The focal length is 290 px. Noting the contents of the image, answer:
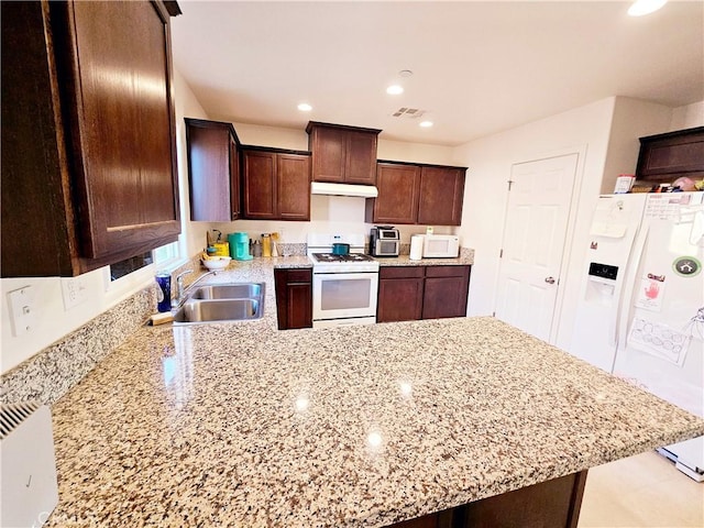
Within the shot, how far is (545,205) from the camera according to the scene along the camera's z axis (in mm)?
2801

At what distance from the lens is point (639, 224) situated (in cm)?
197

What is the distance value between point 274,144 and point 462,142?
2.45 meters

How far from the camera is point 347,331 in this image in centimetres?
134

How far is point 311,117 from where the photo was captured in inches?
118

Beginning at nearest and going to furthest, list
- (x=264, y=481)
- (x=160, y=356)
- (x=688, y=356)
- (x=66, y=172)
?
(x=66, y=172) < (x=264, y=481) < (x=160, y=356) < (x=688, y=356)

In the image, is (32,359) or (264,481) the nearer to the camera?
(264,481)

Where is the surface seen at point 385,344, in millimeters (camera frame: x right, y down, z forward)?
(140, 338, 1209)

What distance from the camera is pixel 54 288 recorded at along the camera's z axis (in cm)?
83

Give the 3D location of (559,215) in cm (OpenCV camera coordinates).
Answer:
(192, -45, 267)

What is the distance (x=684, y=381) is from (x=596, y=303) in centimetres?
66

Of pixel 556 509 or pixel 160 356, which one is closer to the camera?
pixel 556 509

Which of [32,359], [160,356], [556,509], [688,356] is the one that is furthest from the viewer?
[688,356]

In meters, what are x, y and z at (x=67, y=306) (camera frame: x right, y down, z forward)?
(-0.86, 0.13, 0.87)

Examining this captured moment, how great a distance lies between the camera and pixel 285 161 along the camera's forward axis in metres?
3.24

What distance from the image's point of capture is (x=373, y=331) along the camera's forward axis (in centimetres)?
134

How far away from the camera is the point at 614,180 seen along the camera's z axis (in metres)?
2.35

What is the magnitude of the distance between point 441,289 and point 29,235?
3696 mm

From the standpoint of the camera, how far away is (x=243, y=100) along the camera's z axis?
2645mm

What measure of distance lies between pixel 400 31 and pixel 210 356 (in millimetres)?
1853

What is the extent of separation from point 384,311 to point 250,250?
1.78m

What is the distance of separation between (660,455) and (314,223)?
3630mm

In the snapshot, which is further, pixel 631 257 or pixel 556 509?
pixel 631 257
